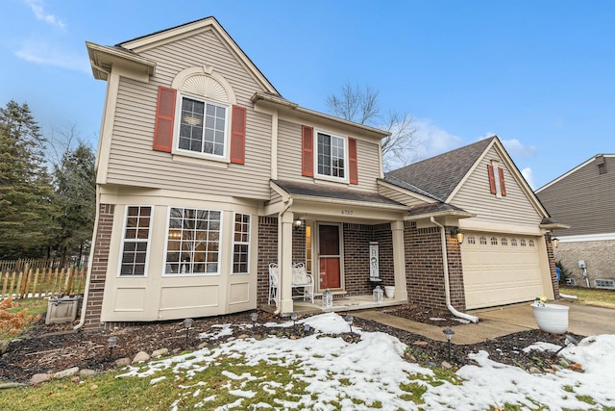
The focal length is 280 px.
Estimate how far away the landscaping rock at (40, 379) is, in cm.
360.0
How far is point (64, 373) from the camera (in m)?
3.73
